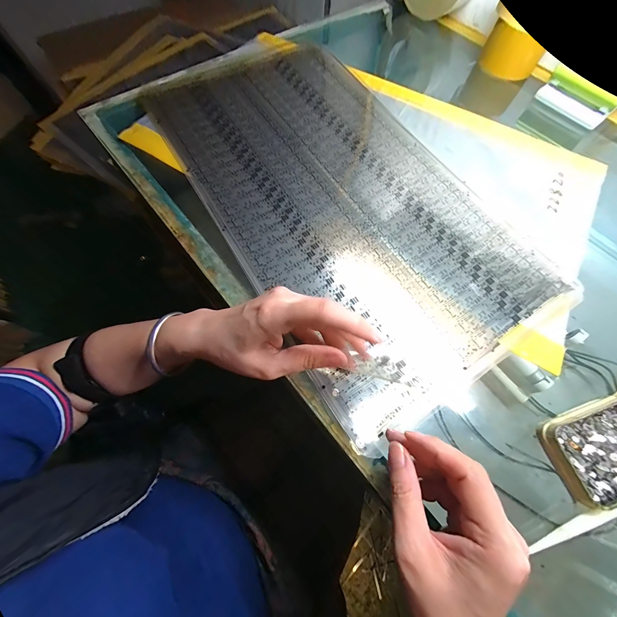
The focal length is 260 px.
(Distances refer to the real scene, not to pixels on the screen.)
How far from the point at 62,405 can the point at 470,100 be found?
77.1cm

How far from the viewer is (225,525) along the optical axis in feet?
1.058

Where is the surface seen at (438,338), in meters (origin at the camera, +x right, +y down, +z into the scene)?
(0.124, 0.029, 0.249)

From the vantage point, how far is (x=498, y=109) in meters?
0.489

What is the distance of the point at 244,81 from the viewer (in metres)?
0.387

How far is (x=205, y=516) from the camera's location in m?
0.317

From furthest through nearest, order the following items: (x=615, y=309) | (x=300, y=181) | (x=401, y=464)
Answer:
(x=615, y=309)
(x=300, y=181)
(x=401, y=464)

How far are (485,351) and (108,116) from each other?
53.4cm

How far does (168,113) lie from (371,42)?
0.503m

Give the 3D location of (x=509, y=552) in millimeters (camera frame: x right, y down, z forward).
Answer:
(106, 128, 137)

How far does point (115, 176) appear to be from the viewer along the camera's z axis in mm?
724

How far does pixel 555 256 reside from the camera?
0.290 m

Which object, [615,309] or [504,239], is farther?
[615,309]

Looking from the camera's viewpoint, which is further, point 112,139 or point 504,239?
point 112,139

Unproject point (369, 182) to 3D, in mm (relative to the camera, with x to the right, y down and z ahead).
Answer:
(75, -154, 321)

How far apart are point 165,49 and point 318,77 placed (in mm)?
656

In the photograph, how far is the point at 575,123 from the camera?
39.9cm

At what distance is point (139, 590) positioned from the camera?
180 millimetres

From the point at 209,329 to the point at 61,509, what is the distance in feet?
0.509

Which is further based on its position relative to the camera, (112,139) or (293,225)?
(112,139)

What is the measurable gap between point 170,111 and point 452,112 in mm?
401

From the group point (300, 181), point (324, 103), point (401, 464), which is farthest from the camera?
point (324, 103)

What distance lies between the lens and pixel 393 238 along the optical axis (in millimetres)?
290
